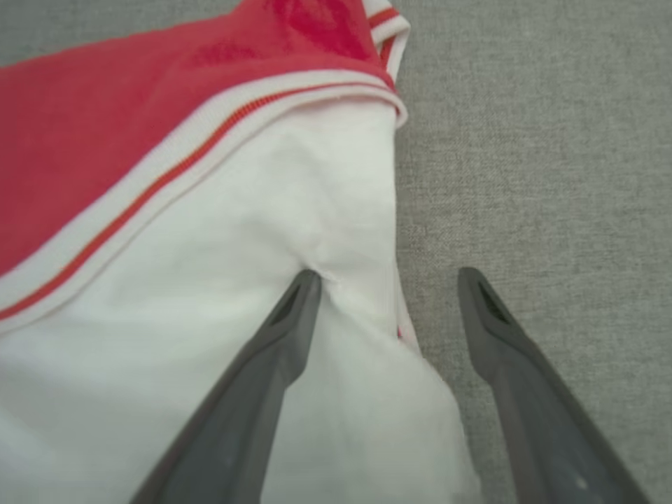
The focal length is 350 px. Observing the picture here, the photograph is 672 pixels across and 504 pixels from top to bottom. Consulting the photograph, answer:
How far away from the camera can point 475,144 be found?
11.5 centimetres

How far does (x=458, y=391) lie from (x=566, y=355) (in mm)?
37

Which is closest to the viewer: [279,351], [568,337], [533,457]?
[533,457]

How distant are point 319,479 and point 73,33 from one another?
0.181 m

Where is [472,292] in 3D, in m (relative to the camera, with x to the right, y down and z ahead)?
(0.038, 0.011, 0.092)

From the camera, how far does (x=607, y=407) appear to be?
0.325 ft

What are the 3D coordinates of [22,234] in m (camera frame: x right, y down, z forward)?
(-0.095, -0.005, 0.112)

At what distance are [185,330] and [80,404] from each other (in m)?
0.037

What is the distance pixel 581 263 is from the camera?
106 millimetres

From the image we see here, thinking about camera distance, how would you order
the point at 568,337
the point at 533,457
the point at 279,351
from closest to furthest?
the point at 533,457 → the point at 279,351 → the point at 568,337

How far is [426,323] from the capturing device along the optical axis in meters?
0.108

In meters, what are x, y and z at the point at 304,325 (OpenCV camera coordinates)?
(-0.008, 0.019, 0.090)

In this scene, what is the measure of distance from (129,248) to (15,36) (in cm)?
11.2

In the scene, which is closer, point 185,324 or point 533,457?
point 533,457

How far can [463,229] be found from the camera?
0.111 metres

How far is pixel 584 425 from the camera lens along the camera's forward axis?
0.057m

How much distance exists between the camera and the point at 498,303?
3.42 inches

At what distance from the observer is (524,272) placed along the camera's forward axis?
0.352 feet

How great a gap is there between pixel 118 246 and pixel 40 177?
37 mm

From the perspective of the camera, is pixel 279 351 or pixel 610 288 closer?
pixel 279 351

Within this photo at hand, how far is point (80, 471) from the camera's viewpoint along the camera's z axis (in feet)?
0.337

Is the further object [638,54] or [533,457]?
[638,54]

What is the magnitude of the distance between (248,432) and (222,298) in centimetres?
4.9
